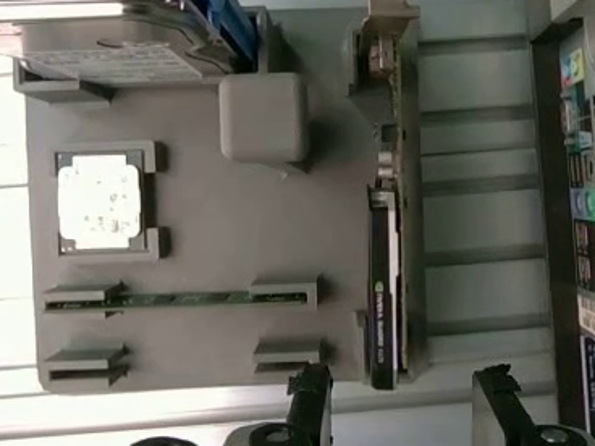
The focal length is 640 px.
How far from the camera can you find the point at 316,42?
1.155 feet

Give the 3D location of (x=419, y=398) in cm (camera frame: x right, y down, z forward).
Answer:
(7.0, 10.0, 36.1)

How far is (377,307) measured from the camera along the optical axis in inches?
11.04

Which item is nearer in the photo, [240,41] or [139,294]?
[240,41]

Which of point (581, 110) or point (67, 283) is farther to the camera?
point (67, 283)

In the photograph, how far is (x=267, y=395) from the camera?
0.371 metres

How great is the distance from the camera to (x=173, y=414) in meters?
0.378

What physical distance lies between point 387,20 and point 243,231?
162 millimetres

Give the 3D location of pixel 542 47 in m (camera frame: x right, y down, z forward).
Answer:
(0.131, -0.094, 0.327)

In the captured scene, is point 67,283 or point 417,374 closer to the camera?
point 417,374

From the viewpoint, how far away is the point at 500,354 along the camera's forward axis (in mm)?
354

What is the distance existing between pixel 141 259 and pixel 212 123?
0.083 metres

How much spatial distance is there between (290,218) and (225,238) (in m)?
0.038

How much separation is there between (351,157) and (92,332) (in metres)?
0.174

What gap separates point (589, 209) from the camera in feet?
1.004

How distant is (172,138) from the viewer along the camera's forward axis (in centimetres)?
36.1

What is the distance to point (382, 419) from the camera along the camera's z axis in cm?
36.4

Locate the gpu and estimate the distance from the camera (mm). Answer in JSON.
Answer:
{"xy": [385, 238], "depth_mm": 276}
